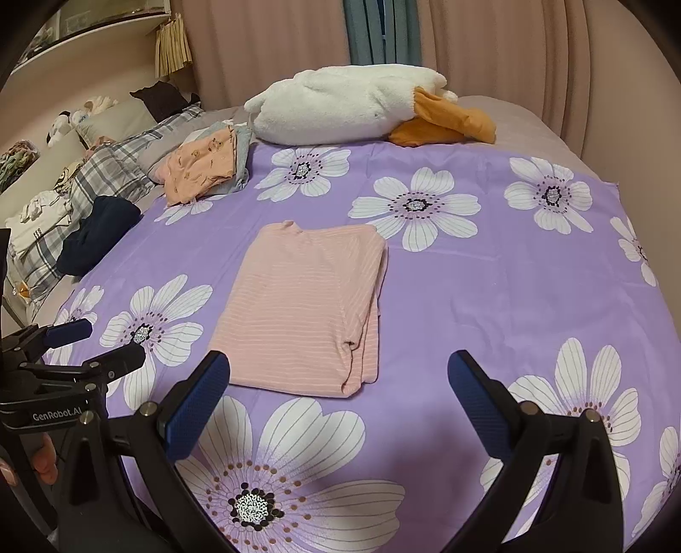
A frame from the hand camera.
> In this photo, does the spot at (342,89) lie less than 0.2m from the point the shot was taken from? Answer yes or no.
no
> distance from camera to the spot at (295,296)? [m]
0.289m
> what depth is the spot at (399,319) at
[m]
0.281m
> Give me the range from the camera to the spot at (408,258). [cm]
34.5cm
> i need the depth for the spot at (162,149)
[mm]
761mm
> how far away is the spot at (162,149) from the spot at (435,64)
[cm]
120.3cm
